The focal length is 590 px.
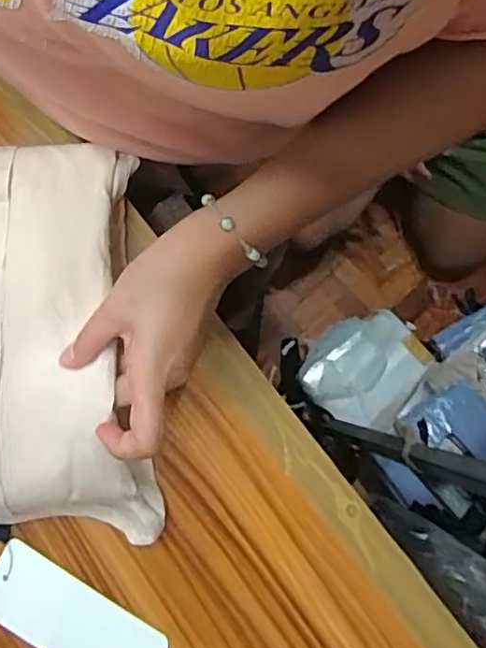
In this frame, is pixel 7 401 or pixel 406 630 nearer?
pixel 7 401

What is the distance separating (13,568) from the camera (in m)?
0.422

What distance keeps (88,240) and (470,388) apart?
938mm

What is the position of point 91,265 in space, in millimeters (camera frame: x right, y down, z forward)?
(-102, -39, 383)

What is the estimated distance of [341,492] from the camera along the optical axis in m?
0.463

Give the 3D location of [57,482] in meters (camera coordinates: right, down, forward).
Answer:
(-0.116, 0.092, 0.380)

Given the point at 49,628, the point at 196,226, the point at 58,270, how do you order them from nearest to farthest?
the point at 196,226 → the point at 58,270 → the point at 49,628

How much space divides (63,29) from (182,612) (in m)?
0.375

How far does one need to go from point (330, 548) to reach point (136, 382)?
0.634 feet

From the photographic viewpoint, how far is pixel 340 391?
4.314 ft

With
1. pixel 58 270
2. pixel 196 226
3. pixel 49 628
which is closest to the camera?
pixel 196 226

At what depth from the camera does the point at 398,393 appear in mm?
1311

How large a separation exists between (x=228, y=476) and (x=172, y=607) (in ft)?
0.285

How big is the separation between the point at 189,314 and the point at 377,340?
3.388 ft

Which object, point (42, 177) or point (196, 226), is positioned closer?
point (196, 226)

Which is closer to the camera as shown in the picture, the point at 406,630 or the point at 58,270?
the point at 58,270

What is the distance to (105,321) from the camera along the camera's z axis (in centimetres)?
35.4

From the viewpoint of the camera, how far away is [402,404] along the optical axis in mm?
1302

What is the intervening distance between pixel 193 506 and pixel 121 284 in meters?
0.172

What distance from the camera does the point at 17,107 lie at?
0.429 meters

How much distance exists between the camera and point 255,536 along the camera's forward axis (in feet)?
1.477

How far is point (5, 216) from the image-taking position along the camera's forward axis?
37.9cm

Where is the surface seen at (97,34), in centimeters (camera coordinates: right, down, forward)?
(-5.7, -11.5, 21.1)
